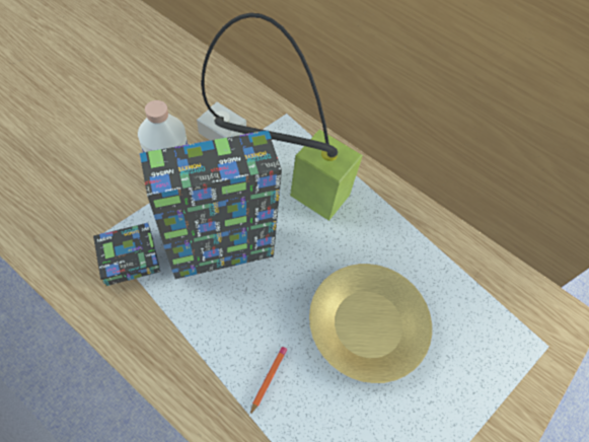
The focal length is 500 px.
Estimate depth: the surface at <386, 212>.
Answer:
0.830 m.
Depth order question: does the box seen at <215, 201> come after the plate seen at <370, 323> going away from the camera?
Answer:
No.
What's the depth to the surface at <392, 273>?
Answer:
0.753 m.
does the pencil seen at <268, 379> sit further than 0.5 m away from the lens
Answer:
Yes.
